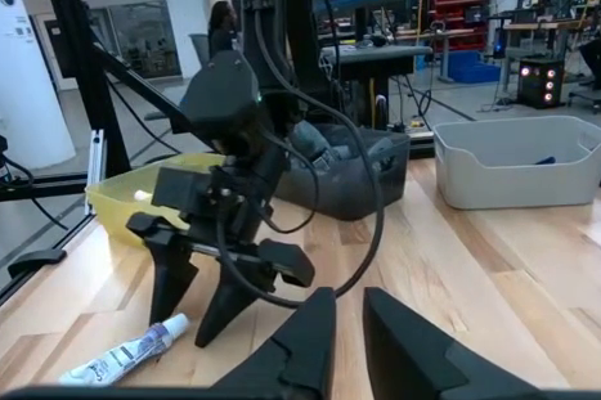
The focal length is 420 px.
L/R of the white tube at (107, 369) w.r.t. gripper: left
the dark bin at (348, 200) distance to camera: 520 millimetres
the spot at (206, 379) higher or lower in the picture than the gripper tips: lower
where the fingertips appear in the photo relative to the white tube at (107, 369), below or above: above
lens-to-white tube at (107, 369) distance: 311 millimetres
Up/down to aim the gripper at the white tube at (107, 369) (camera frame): down
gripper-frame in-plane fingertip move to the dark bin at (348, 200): right by 37 millimetres / down by 88 millimetres
